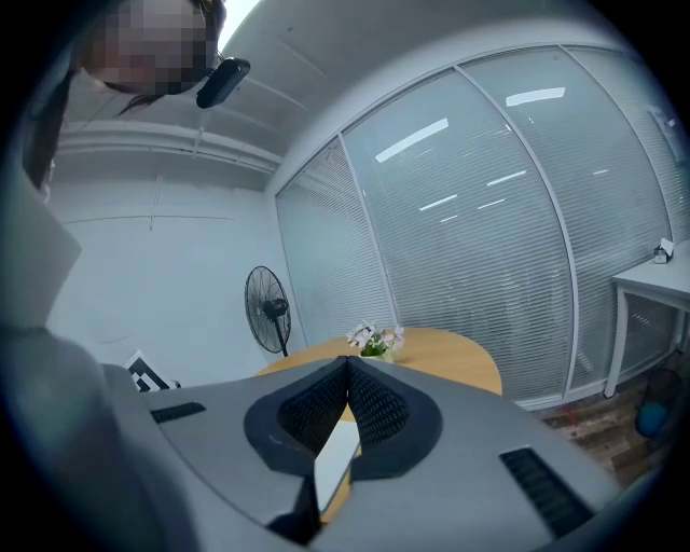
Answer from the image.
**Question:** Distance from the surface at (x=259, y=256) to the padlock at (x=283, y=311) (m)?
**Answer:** can't see any padlock

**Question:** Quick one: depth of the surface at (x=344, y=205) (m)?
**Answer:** 1.21

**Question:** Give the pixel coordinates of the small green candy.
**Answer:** not in view

